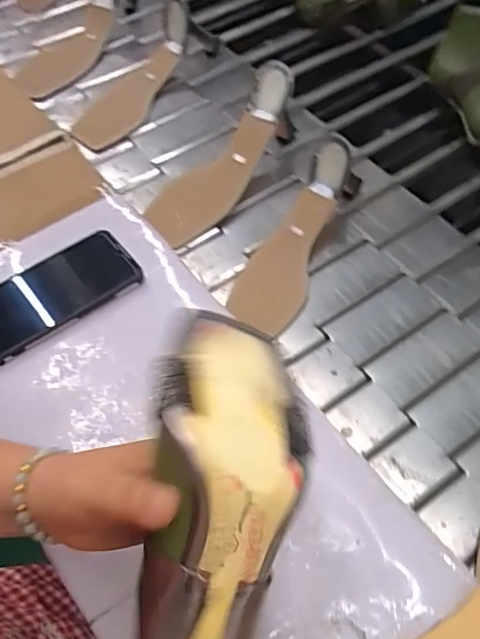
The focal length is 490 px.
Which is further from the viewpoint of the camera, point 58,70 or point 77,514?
point 58,70

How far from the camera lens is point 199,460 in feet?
0.752

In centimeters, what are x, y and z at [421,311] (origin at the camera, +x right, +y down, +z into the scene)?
(20.0, -0.1, 54.2)

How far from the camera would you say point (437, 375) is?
19.24 inches

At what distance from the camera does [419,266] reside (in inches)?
22.74

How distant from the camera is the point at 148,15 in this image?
91.3cm

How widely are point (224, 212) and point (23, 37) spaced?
476 millimetres

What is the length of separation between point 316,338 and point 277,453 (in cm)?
30.2

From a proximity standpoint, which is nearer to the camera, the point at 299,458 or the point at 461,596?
the point at 299,458

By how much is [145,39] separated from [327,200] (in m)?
0.450

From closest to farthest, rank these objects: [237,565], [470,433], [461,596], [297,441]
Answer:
[237,565], [297,441], [461,596], [470,433]

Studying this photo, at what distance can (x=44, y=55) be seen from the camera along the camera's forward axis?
2.855ft

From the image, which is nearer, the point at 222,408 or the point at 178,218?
the point at 222,408

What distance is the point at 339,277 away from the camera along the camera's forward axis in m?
0.575

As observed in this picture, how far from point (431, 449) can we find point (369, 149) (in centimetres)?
42.7

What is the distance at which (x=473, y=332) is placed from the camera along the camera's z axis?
0.522 meters

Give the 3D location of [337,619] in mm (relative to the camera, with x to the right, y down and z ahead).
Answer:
(69, 212, 299)

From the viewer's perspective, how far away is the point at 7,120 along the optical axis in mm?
708

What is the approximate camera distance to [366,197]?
2.149 feet

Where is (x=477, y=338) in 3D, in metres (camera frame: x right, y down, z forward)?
(0.254, 0.026, 0.517)

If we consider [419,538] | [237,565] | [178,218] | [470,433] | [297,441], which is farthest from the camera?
[178,218]

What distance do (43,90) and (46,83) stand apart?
2.1 centimetres

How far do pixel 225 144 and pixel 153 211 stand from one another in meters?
0.136
